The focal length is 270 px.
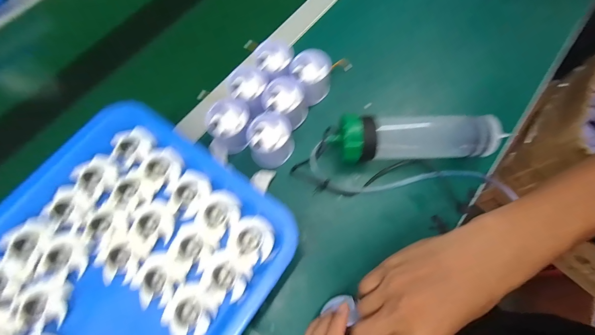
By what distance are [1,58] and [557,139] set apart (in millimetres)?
1088

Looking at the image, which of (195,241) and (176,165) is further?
(176,165)

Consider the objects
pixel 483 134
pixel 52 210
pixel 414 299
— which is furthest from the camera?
pixel 483 134

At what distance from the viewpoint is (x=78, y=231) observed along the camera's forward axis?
0.898ft

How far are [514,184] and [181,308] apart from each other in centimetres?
55.8

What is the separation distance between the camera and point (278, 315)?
1.045 feet

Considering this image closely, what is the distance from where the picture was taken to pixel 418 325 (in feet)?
0.623

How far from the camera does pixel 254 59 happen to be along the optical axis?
38.3cm

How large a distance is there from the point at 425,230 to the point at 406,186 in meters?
0.060

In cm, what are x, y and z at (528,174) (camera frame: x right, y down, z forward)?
(39.1, 1.2, 45.6)

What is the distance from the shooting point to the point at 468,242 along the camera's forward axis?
210 millimetres

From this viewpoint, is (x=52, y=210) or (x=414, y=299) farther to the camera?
(x=52, y=210)

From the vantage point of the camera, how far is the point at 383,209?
350 millimetres

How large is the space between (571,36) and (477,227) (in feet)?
1.431

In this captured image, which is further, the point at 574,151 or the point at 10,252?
the point at 574,151

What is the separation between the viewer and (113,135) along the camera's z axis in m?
0.301

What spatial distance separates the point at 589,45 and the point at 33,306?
100.4 cm

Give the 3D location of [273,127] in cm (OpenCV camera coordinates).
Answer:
(-3.1, -5.3, 35.3)

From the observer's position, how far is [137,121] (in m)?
0.303

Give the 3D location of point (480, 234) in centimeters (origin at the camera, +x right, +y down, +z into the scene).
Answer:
(14.3, 5.2, 21.0)

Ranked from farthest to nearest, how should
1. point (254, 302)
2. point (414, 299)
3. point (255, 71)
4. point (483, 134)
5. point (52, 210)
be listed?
1. point (255, 71)
2. point (483, 134)
3. point (52, 210)
4. point (254, 302)
5. point (414, 299)

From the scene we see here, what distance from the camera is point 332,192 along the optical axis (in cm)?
35.4

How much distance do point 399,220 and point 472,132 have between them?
0.141 metres
